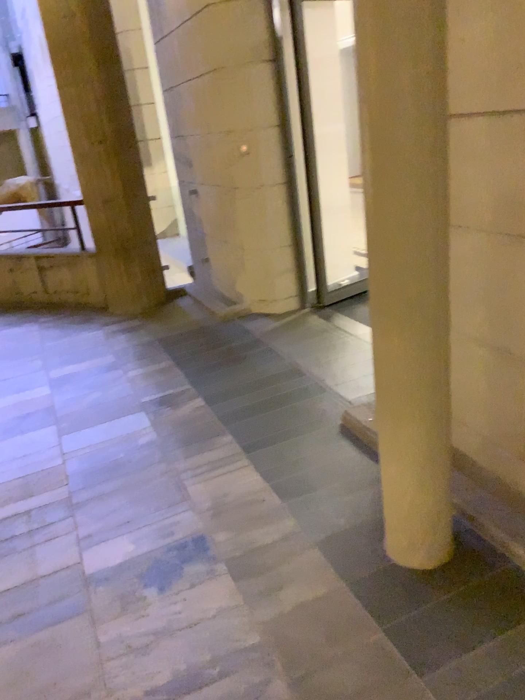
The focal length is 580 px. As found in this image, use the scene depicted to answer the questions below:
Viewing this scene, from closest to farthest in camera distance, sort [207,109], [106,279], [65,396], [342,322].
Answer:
[65,396] → [342,322] → [207,109] → [106,279]

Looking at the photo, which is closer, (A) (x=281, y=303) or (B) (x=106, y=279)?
(A) (x=281, y=303)

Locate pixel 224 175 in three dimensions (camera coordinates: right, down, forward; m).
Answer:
(-0.27, -1.22, 4.24)

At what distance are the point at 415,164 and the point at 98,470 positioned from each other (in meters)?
1.97

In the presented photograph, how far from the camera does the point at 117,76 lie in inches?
173

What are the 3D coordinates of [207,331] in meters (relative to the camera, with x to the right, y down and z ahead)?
(-0.39, -0.08, 4.24)

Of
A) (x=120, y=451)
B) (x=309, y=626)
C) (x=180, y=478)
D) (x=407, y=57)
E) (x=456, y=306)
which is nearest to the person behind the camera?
(x=407, y=57)

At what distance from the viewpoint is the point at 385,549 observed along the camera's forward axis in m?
1.89

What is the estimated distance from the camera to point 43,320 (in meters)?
4.91

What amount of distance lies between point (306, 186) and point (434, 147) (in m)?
2.77

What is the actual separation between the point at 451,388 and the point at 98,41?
366cm

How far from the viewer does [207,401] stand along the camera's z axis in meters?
3.14

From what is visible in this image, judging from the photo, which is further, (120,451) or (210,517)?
(120,451)

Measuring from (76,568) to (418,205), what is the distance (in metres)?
1.67

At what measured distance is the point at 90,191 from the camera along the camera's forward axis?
15.1ft

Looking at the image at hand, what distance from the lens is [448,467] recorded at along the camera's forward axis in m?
2.27

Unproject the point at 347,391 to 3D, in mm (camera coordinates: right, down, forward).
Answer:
(450, 255, 3047)

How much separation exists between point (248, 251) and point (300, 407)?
1774mm

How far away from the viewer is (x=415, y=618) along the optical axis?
5.50ft

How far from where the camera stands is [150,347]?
4.07m

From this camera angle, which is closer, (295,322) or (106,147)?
(295,322)

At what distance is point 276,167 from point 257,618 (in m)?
3.11

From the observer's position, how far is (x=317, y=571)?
6.22 feet
